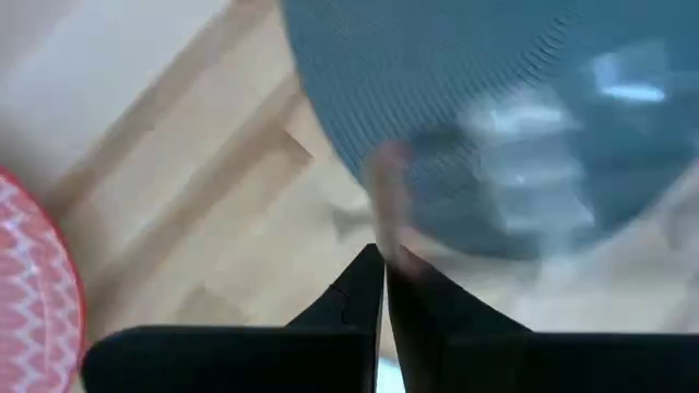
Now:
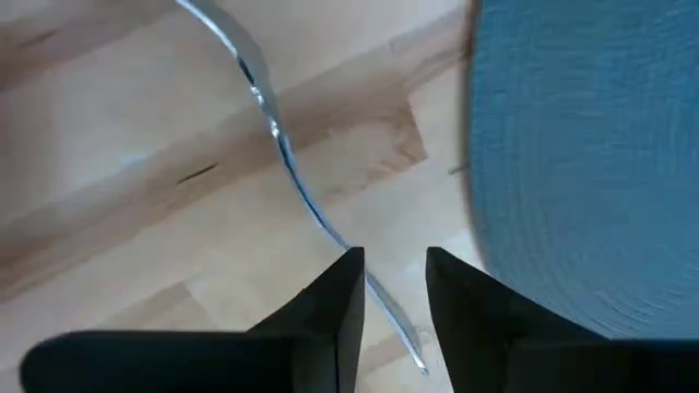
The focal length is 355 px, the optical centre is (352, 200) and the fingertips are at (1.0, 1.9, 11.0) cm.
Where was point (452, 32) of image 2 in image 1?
[292, 83]
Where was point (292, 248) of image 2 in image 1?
[258, 242]
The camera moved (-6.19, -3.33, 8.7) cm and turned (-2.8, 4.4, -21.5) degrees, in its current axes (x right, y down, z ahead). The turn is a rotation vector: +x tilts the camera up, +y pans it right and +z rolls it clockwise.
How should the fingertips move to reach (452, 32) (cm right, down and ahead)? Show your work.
Match in image 1: (292, 83)
Lens distortion: small
Corrected for the turn = (292, 83) rotated by (2.8, -4.4, 21.5) degrees = (315, 43)
Shift in x = 315 − 452 = -137 px
Pixels from centre = 315 − 352 = -37 px
Depth = (focal length × move right − pixels from centre × move ahead) / shift = (355 × (-6.19) − (-37) × 8.7) / (-137) = (-2197.45 − (-321.9)) / (-137) = -1875.55 / (-137) = 13.7 cm
Right of the camera = (x − centre x) × depth / focal length = (452 − 352) × 13.7 / 355 = 3.9 cm
Down from the camera = (y − centre y) × depth / focal length = (32 − 200) × 13.7 / 355 = -6.5 cm
Offset = (right, down, depth) − fingertips = (3.9, -6.5, 13.7) − (1.0, 1.9, 11.0) = (2.9, -8.4, 2.7) cm
Between the fingers? no
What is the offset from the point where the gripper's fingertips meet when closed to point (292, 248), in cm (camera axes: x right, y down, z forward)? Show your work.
Match in image 1: (258, 242)
Lens distortion: small
Corrected for the turn = (258, 242) rotated by (2.8, -4.4, 21.5) degrees = (223, 182)
Shift in x = 223 − 292 = -69 px
Pixels from centre = 223 − 352 = -129 px
Depth = (focal length × move right − pixels from centre × move ahead) / shift = (355 × (-6.19) − (-129) × 8.7) / (-69) = (-2197.45 − (-1122.3)) / (-69) = -1075.15 / (-69) = 15.6 cm
Right of the camera = (x − centre x) × depth / focal length = (292 − 352) × 15.6 / 355 = -2.6 cm
Down from the camera = (y − centre y) × depth / focal length = (248 − 200) × 15.6 / 355 = 2.1 cm
Offset = (right, down, depth) − fingertips = (-2.6, 2.1, 15.6) − (1.0, 1.9, 11.0) = (-3.6, 0.2, 4.6) cm
Between the fingers? no
